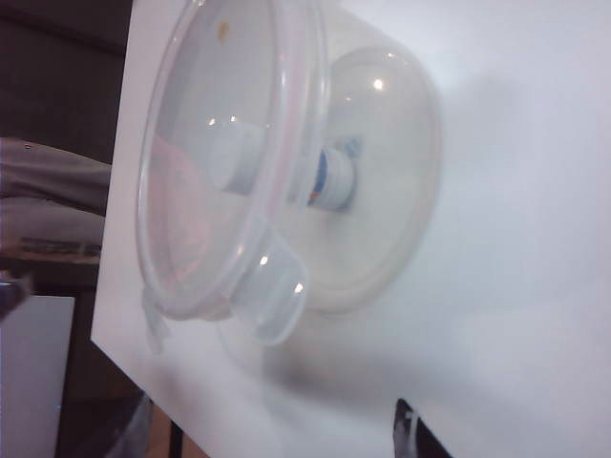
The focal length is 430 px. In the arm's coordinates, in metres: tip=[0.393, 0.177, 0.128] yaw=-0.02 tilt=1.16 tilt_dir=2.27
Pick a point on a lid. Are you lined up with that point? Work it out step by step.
Lid: at (239, 112)
Spot straight below the gripper: (516, 376)
Gap right in the image ≈ -0.082 m
Gap up in the image ≈ 0.109 m
Image right, in the arm's axes = (cos(yaw), sin(yaw)) = (cos(-0.02), sin(-0.02)) = (1.000, -0.020)
Image up, in the arm's axes = (-sin(yaw), cos(yaw)) = (0.020, 1.000)
Move = gap right · image right + gap up · image up = -0.082 · (1.000, -0.020) + 0.109 · (0.020, 1.000) = (-0.080, 0.111) m
Target = tip + move = (0.393, 0.177) + (-0.080, 0.111) = (0.313, 0.288) m
Length of the move = √((-0.080)² + 0.111²) = 0.137 m
Lined up (within 0.02 m)? 0.137 ≥ 0.02, so no
